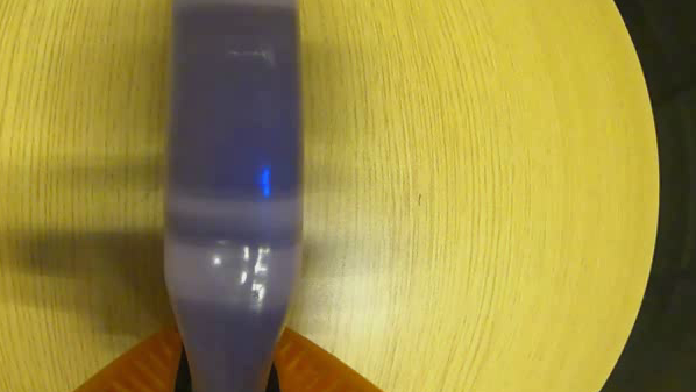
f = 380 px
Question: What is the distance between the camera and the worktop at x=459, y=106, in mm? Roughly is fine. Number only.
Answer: 168

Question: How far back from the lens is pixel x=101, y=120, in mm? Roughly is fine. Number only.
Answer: 118

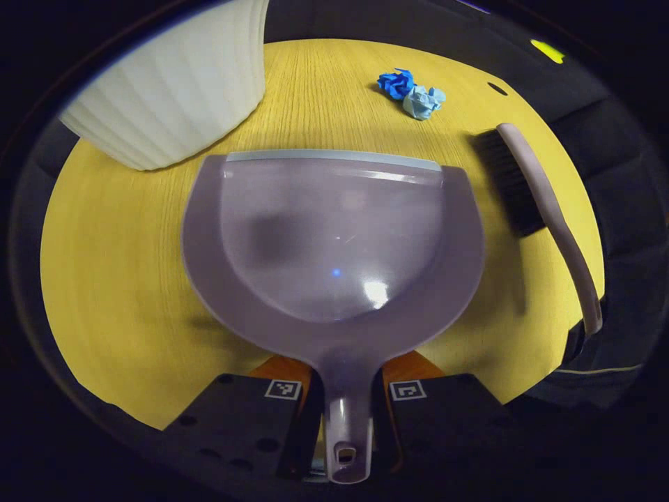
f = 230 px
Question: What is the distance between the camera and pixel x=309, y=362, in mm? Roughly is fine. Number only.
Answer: 96

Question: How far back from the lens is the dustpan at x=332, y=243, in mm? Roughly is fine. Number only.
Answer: 152

